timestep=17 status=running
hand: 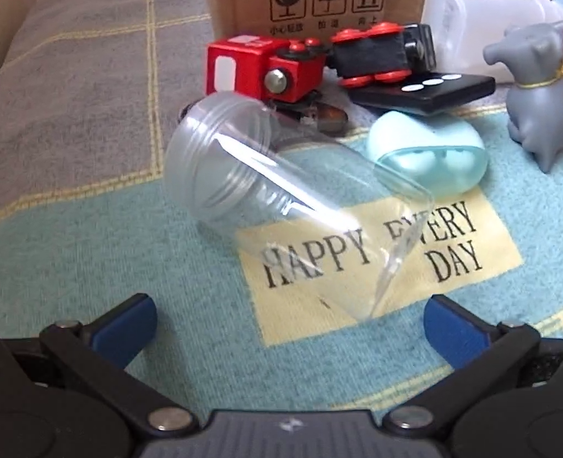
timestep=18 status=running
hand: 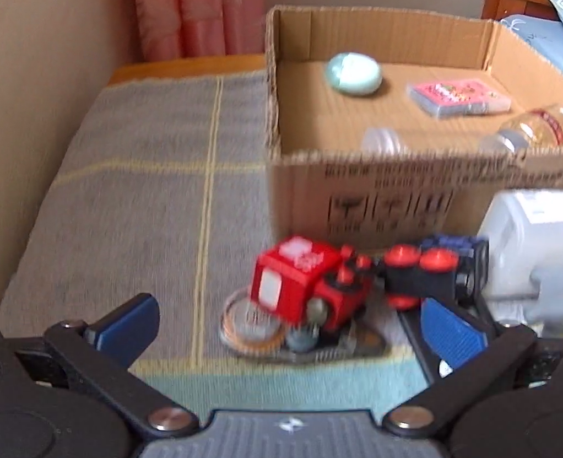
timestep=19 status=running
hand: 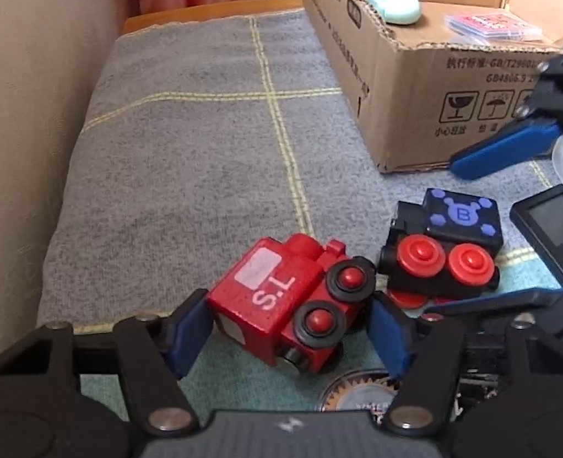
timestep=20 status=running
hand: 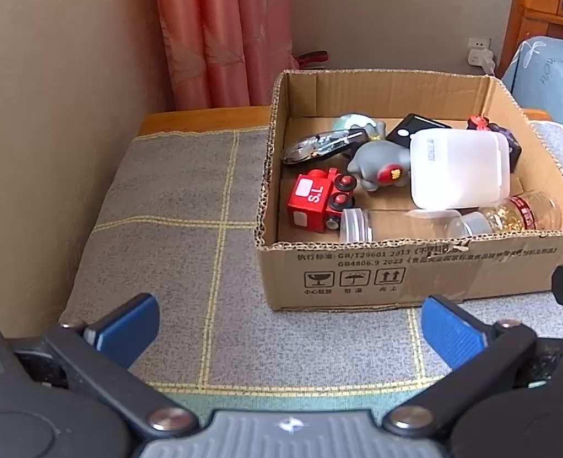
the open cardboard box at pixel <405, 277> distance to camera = 27.0 centimeters
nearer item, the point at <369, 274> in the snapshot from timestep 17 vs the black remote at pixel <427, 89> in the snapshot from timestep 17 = the point at <369, 274> in the snapshot from timestep 17
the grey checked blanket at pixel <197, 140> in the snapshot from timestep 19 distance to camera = 23.4 centimeters
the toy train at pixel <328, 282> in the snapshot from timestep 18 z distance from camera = 18.4 centimeters
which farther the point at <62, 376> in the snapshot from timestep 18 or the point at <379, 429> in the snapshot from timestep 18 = the point at <62, 376> in the snapshot from timestep 18
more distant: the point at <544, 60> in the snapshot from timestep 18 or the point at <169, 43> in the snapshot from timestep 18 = the point at <169, 43> in the snapshot from timestep 18
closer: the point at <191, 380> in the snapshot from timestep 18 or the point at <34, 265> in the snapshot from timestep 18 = the point at <191, 380> in the snapshot from timestep 18
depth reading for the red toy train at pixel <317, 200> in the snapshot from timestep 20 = 31.9 centimeters
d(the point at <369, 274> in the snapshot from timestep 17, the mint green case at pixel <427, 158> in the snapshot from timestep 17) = 6.9 centimeters
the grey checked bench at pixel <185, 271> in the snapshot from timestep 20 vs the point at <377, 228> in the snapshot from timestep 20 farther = the grey checked bench at pixel <185, 271> in the snapshot from timestep 20
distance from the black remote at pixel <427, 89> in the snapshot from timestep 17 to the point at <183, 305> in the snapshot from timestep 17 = 14.1 centimeters
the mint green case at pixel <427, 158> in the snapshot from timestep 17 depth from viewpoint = 16.9 centimeters
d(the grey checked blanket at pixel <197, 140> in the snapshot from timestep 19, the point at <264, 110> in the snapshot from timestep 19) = 5.0 centimeters
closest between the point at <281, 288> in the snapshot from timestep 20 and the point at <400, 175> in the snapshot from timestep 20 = the point at <281, 288> in the snapshot from timestep 20
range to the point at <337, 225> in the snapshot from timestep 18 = 21.7 centimeters
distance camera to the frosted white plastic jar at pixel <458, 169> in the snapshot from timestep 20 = 29.8 centimeters
